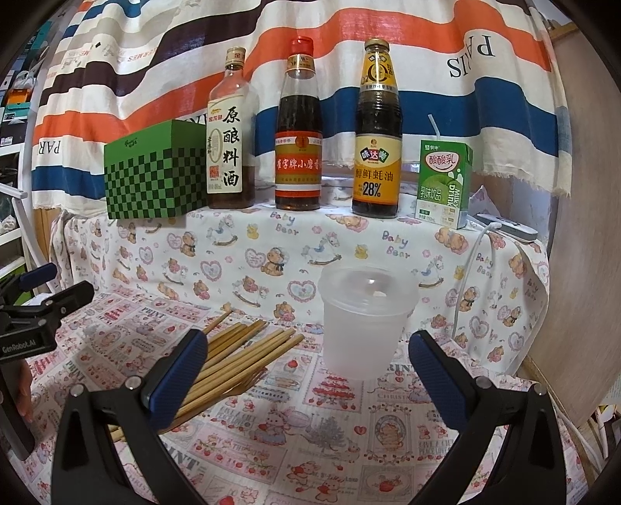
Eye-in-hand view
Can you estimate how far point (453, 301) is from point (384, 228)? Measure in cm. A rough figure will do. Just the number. 14
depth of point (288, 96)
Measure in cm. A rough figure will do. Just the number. 25
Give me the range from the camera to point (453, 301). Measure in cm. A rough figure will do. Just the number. 26
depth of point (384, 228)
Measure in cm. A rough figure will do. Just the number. 25
